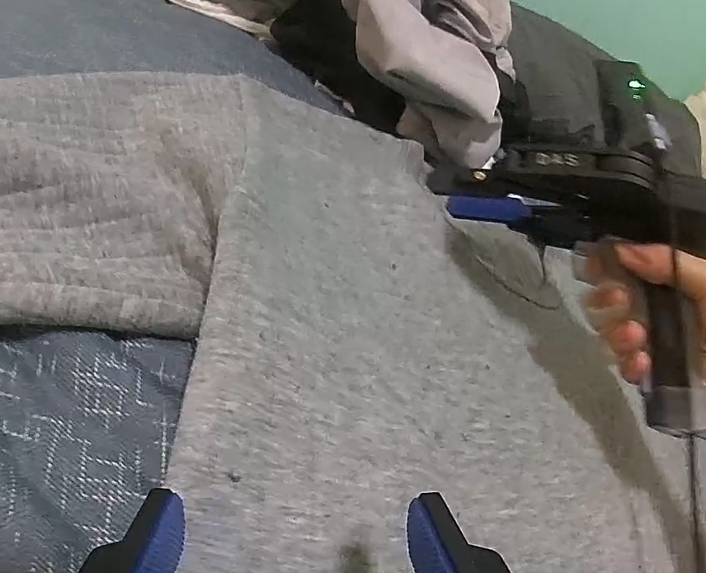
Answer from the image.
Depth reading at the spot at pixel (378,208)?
28.6 cm
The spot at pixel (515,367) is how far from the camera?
25.2 cm
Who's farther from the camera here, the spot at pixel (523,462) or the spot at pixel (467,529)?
The spot at pixel (523,462)
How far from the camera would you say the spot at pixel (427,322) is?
23.3 cm
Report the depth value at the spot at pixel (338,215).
25.1 cm
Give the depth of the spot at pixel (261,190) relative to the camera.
21.7 cm
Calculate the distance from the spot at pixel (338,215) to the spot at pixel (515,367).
11.8 cm
